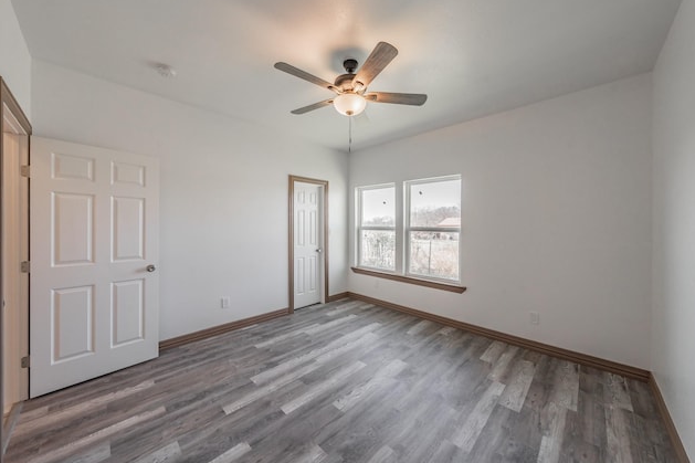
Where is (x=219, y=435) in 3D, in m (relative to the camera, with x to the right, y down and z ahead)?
(-0.81, 1.29, 1.73)

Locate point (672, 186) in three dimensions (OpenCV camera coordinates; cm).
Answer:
(219, -30, 184)

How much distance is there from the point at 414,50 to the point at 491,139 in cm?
168

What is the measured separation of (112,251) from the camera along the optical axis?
2.41 meters

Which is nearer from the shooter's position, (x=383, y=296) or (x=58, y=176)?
(x=58, y=176)

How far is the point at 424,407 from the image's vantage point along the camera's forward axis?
2.02m

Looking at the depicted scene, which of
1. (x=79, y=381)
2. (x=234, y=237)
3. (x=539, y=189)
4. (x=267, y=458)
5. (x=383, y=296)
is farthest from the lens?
(x=383, y=296)

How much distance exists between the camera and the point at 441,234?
3774mm

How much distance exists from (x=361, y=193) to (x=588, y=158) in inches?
119

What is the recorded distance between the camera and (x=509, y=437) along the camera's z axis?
1743 mm

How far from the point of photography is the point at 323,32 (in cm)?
185

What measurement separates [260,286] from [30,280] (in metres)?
2.06

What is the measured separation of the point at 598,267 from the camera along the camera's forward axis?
8.38 feet

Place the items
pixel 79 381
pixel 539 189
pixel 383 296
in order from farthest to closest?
pixel 383 296 > pixel 539 189 > pixel 79 381

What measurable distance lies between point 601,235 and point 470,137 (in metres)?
1.69

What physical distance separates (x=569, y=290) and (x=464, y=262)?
105cm

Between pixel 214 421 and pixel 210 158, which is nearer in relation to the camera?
pixel 214 421

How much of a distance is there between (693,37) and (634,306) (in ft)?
6.68

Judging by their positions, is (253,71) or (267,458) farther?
(253,71)

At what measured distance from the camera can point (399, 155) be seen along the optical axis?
413 cm

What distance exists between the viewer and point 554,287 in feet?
9.20

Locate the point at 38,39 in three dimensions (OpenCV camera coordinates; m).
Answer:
(-2.20, -1.37, 1.93)

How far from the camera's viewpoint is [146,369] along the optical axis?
2482mm
